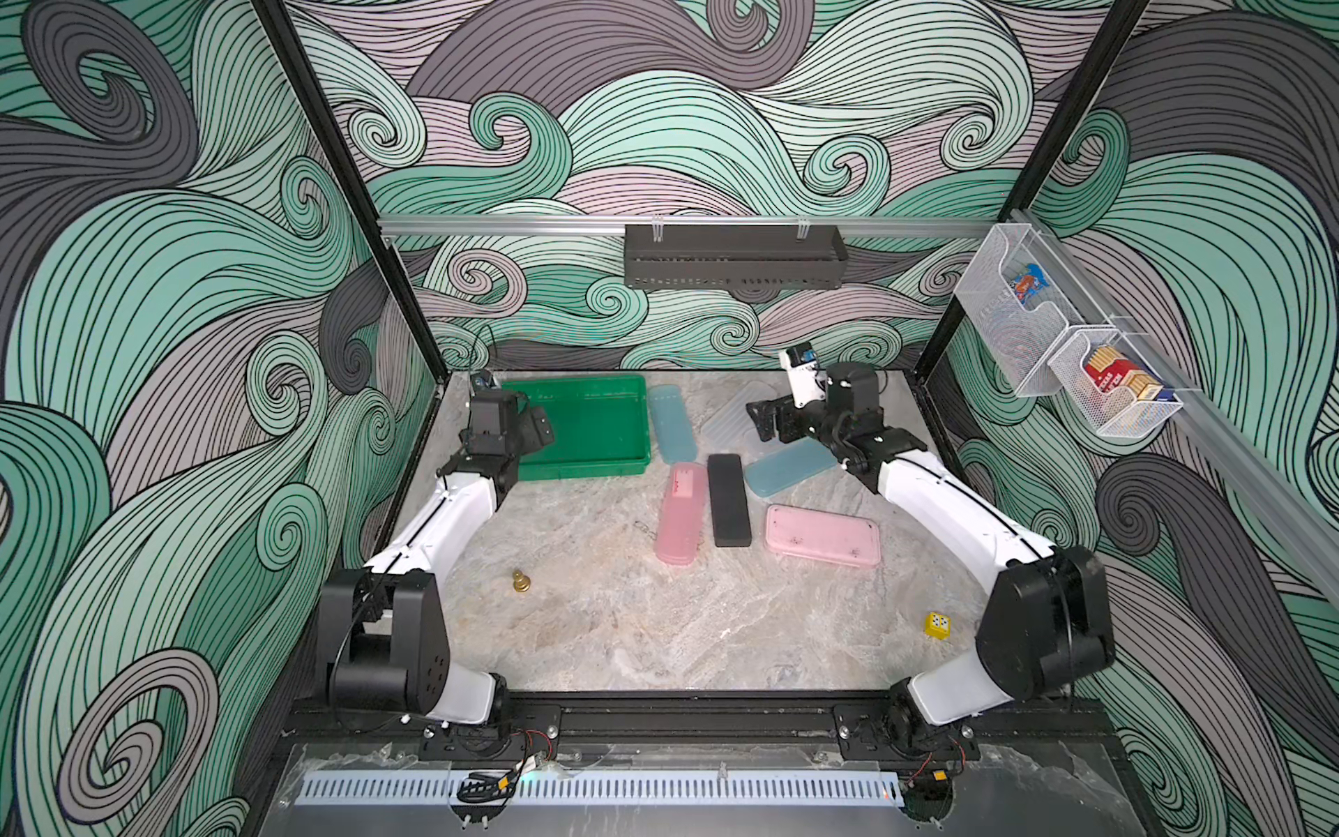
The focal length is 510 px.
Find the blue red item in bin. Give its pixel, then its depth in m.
(1024, 284), 0.857 m
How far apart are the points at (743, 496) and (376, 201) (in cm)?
89.7
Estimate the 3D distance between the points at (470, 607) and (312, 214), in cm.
70.4
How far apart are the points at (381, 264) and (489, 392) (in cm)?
52.3
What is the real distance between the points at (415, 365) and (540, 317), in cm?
30.9
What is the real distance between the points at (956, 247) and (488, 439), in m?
0.971
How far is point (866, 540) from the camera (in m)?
0.921
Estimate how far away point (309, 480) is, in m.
0.813
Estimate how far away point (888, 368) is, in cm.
126.5
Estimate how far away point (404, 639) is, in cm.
43.1
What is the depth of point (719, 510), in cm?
99.4
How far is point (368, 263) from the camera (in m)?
0.983
